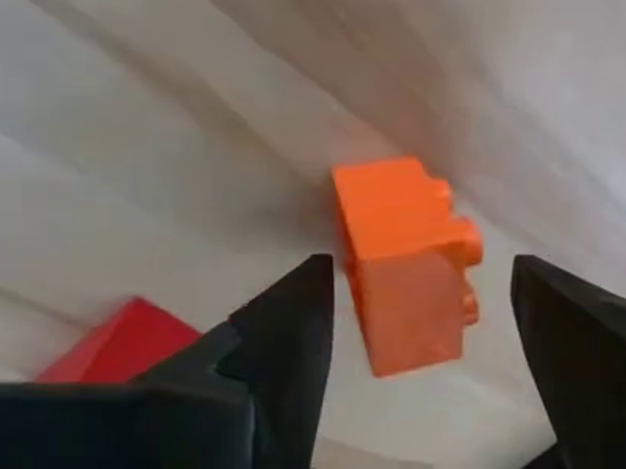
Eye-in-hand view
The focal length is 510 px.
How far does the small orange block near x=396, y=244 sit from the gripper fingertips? 0.020 m.
